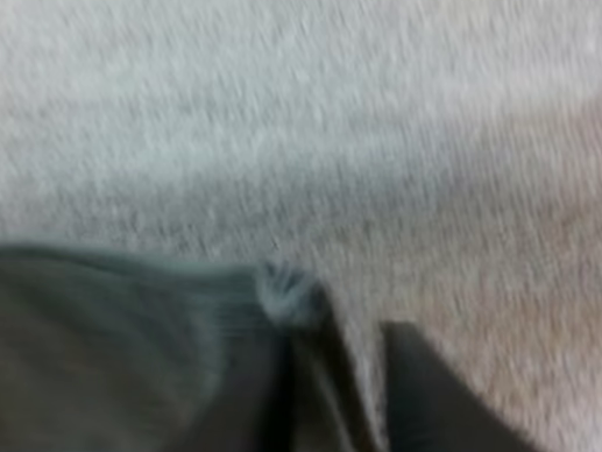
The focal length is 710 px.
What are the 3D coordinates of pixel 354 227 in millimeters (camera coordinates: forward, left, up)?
(272, -21, -1)

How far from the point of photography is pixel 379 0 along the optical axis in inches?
11.16

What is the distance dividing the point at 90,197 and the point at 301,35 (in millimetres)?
123

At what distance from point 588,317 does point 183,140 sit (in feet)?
0.592

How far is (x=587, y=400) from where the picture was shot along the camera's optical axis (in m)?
0.227

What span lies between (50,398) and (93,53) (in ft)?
0.542

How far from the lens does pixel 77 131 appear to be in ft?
1.125

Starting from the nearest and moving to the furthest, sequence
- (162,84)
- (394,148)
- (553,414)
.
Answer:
(553,414) < (394,148) < (162,84)

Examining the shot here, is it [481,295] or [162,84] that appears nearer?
[481,295]

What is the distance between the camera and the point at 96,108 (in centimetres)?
34.0

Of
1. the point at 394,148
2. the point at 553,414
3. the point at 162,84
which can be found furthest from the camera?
the point at 162,84

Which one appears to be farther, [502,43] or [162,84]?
[162,84]

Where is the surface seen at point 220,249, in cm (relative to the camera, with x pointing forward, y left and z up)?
(29.7, 3.4, -1.0)

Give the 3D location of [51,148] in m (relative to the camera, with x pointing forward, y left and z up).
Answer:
(0.348, 0.122, 0.038)

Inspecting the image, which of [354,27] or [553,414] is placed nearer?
[553,414]

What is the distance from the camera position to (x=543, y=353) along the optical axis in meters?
0.235

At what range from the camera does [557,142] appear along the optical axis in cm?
24.5

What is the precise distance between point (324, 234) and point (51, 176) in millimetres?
149

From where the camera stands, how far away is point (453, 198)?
0.257 metres

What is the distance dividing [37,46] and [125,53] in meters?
0.059

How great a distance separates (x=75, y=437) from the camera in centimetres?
31.7

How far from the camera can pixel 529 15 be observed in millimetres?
256
